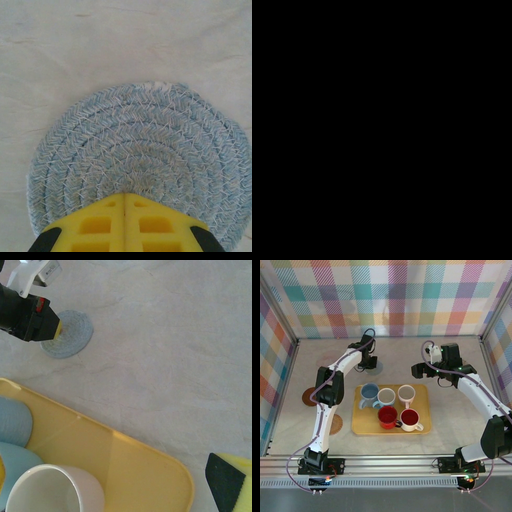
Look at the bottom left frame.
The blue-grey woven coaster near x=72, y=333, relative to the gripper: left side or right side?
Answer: Left.
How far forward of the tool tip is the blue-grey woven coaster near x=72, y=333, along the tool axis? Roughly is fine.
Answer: Approximately 32cm.
